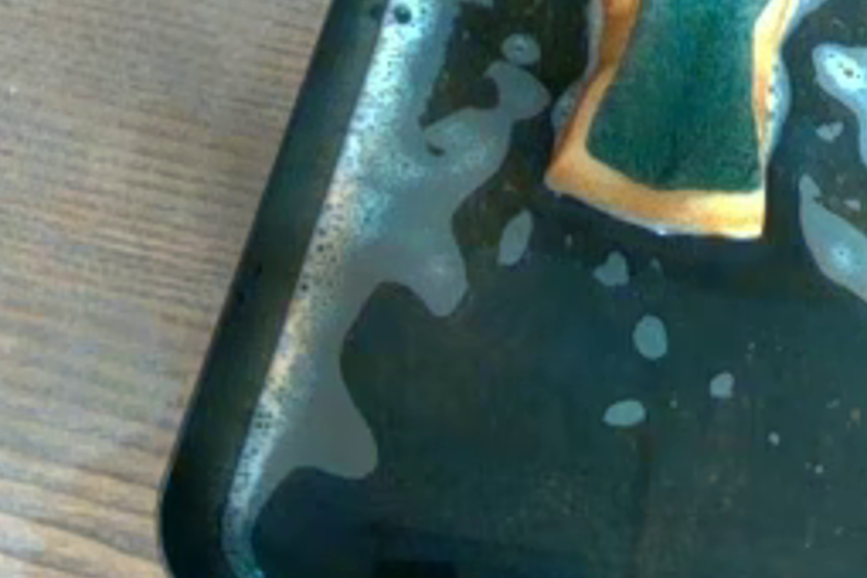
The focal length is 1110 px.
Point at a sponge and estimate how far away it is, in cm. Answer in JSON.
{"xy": [661, 158], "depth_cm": 27.0}
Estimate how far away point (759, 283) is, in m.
0.292
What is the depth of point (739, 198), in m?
0.270
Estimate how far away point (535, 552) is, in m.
0.262
